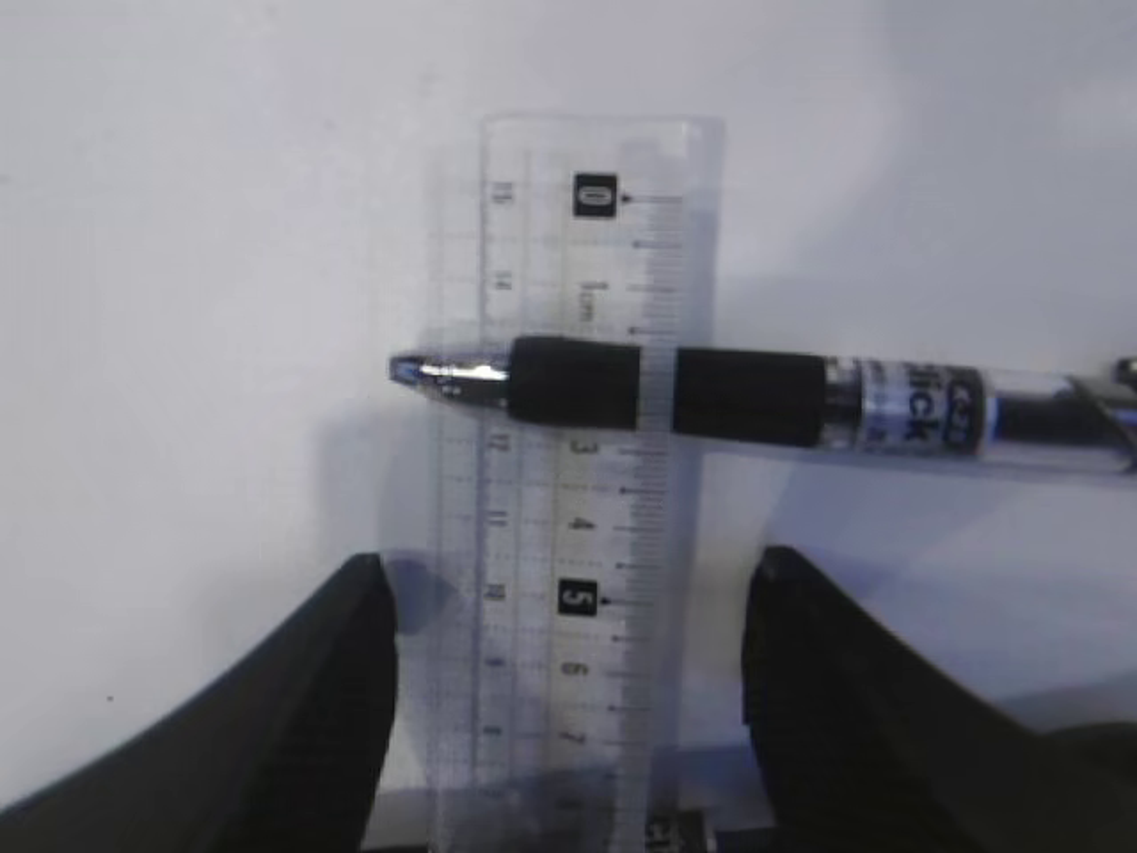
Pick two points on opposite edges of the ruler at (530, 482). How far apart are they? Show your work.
Actual span ≈ 3.2 cm
Edges: (439, 475), (668, 495)
Span in pixels = √((668 - 439)² + (495 - 475)²) = 230 px
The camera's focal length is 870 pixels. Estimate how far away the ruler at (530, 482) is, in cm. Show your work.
Depth = focal length × actual span / span in pixels = 870 × 3.2 / 230 = 12.1 cm
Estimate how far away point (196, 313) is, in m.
0.119
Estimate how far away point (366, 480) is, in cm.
12.2
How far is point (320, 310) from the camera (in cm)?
11.8
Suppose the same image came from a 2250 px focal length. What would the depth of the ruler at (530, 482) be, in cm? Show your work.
Depth = focal length × actual span / span in pixels = 2250 × 3.2 / 230 = 31.3 cm
